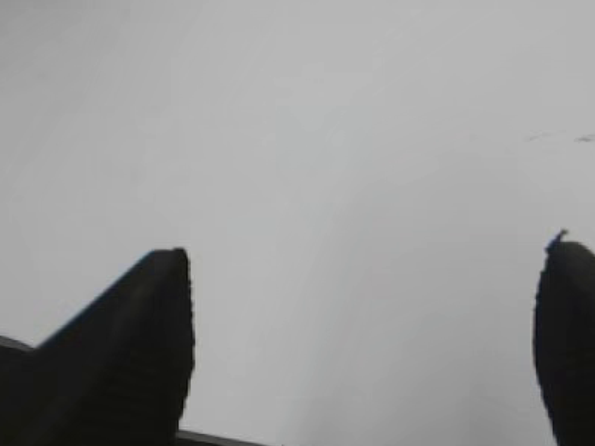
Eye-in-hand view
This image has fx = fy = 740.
Q1. Need depth of pixel (2, 241) from the camera. Answer in cm. A rough figure will do. Spell it out.
A1. thirty-two centimetres

Q2. Tell me how far into the scene pixel (176, 23) sits, measured from the camera. Answer in cm. A rough figure will do. Spell it out.
A2. thirty-six centimetres

Q3. If I'm looking through this camera, how far away is pixel (50, 180) (cm)? A rough figure will do. Spell it out.
A3. thirty-three centimetres

Q4. distance from camera to pixel (24, 204) (cm)? A rough figure will do. Spell it out.
A4. thirty-three centimetres

